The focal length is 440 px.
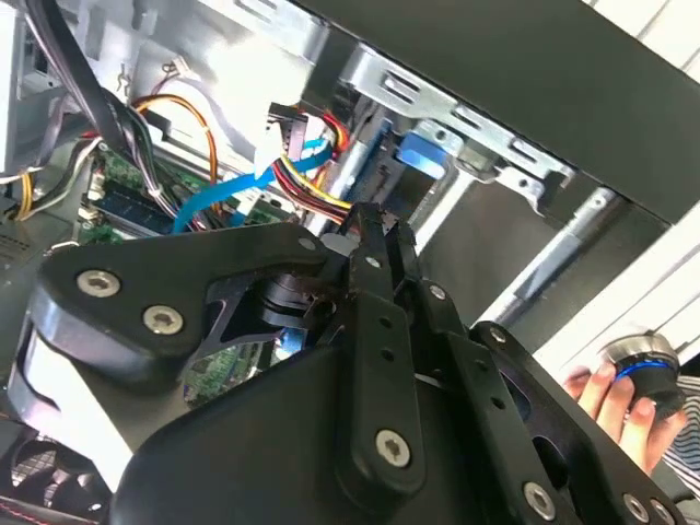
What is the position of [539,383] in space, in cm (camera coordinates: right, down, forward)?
(4.6, 3.0, 10.4)

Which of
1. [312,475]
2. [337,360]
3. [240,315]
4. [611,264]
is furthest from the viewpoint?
[611,264]

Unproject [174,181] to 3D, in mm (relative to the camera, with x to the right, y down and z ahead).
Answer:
(-104, -48, 260)

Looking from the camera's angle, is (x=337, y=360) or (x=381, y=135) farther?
(x=381, y=135)

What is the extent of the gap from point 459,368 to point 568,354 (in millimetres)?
382

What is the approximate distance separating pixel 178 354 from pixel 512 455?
0.06m

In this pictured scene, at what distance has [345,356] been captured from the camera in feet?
0.27

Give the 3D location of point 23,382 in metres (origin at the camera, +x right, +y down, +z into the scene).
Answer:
(-0.054, 0.020, 0.072)

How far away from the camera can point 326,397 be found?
7.5cm

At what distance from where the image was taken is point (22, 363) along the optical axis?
72mm

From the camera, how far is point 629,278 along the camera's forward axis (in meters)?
0.37

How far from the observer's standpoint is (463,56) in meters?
0.12

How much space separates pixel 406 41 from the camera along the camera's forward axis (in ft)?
0.39

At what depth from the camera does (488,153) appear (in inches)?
6.21

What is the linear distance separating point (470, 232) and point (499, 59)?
162 mm

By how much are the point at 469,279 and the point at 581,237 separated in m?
0.10

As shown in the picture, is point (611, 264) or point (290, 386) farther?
point (611, 264)

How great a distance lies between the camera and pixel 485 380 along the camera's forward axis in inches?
3.47

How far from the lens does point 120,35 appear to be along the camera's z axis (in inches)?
8.93

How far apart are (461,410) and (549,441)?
3.1 cm

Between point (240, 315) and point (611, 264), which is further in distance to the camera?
point (611, 264)

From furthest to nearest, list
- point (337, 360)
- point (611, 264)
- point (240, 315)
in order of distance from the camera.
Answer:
1. point (611, 264)
2. point (240, 315)
3. point (337, 360)

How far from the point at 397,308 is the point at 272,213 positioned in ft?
0.84
